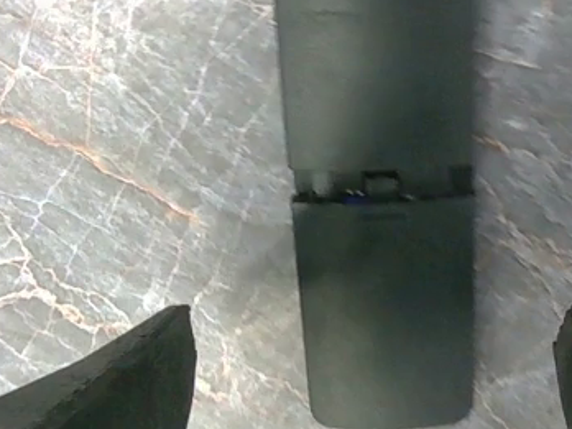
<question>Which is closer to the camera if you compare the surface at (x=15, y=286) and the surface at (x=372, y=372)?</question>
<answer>The surface at (x=372, y=372)</answer>
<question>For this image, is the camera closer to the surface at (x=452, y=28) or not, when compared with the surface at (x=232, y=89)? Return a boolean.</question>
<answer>True</answer>
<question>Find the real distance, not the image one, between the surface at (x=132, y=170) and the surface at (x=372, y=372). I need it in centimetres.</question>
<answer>7.0 centimetres</answer>
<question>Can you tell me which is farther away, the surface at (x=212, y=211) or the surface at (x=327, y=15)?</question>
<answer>The surface at (x=212, y=211)</answer>
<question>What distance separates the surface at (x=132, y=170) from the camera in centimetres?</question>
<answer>16.5 centimetres</answer>
